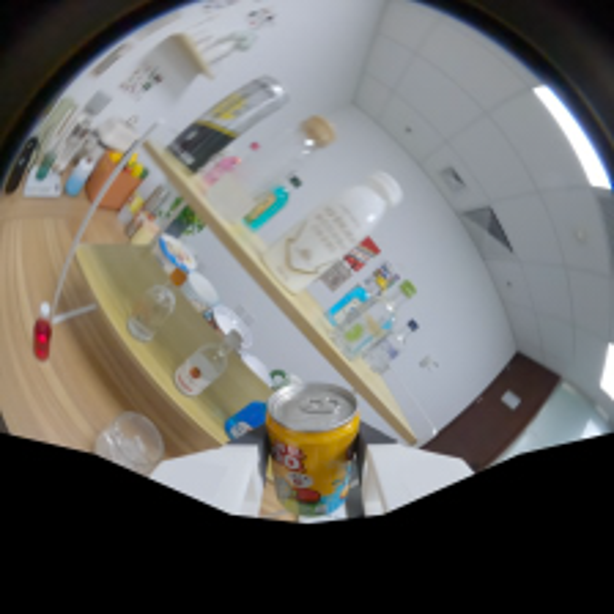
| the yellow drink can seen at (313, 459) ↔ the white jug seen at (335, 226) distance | 176 mm. |
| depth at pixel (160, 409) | 343 mm. |
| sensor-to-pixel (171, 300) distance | 229 mm. |
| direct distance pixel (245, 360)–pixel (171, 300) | 476 mm. |
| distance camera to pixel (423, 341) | 2141 mm. |
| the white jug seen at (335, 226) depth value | 197 mm. |
